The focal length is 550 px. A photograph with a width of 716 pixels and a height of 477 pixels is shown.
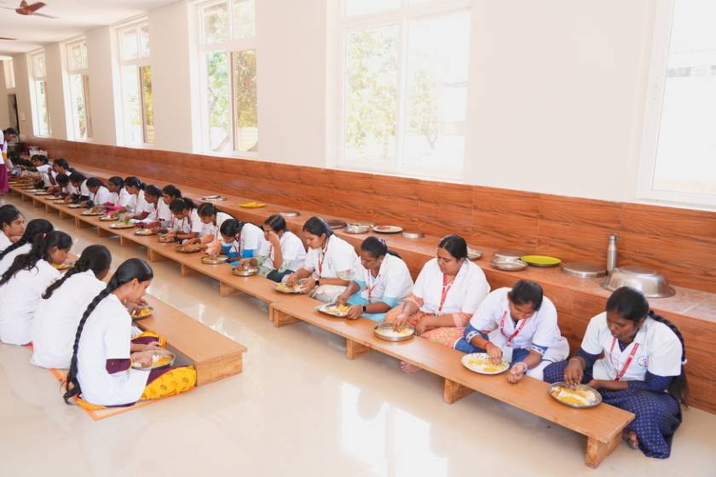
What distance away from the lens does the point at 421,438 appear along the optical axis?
10.2 ft

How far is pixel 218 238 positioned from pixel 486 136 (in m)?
3.28

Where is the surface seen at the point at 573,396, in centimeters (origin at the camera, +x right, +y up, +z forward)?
(119, -88, 302)

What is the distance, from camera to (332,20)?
22.1 ft

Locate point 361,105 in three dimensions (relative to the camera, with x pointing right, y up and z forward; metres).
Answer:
(0.05, 1.65, 6.74)

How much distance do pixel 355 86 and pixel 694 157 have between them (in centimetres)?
398

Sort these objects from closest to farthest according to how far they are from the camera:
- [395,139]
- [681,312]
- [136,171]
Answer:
[681,312]
[395,139]
[136,171]

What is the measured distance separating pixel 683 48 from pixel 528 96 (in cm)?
121

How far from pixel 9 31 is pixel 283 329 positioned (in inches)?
470

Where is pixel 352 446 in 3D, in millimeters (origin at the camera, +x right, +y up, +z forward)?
(-31, -1153, 3021)

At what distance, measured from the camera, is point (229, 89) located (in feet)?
29.8

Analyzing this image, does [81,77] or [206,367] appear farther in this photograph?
[81,77]

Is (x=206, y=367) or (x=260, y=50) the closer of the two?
(x=206, y=367)

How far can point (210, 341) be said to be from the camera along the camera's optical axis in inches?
154

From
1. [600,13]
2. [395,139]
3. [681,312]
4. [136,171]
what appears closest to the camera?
[681,312]

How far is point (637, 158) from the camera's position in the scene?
13.8 feet

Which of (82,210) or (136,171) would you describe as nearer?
(82,210)

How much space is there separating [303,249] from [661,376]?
3481 mm

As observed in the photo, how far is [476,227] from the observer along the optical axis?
5.35m

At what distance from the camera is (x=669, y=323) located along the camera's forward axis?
3.13 metres

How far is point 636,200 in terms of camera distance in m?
4.24

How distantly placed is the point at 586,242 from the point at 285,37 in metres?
4.91

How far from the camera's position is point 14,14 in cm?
1034
